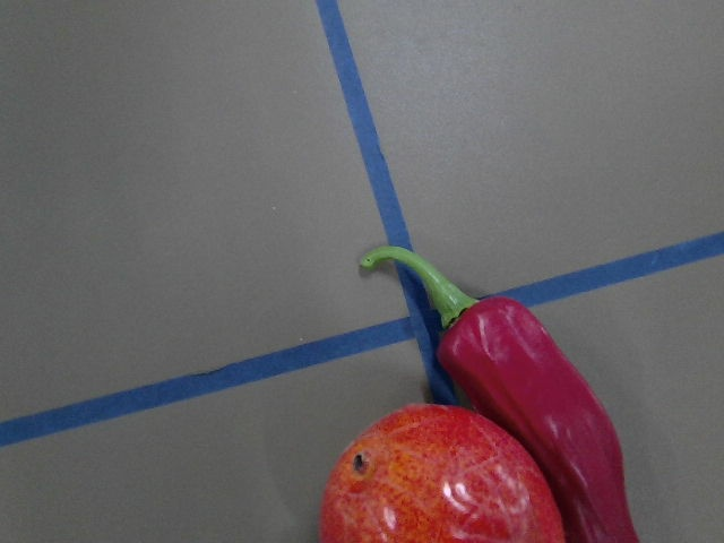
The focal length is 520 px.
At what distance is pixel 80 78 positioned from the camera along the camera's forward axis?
249mm

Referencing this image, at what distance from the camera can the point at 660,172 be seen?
24.6 cm

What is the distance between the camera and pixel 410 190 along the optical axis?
0.796 feet

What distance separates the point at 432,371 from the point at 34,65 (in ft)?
0.780

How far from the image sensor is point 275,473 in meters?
0.220

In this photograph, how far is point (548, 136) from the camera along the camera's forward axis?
248 millimetres

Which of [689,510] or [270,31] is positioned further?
[270,31]

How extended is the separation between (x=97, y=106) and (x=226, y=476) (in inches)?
7.09

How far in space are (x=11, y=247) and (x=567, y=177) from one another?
0.257 meters

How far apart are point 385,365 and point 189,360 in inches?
3.36

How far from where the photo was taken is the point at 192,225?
0.238 meters

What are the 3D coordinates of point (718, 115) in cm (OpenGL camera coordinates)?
(17.3, 7.5, -25.2)

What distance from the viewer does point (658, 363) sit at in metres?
0.231

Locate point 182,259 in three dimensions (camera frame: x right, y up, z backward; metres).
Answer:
(-0.081, 0.004, -0.235)

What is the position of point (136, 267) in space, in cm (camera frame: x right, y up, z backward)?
(-10.1, 0.1, -23.4)

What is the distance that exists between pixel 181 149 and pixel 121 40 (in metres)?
0.065

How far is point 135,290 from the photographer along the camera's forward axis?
23.2 centimetres

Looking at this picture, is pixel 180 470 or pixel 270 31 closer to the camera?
pixel 180 470

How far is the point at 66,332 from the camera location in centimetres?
22.9

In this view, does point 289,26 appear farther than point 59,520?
Yes

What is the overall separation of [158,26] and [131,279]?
0.411 feet
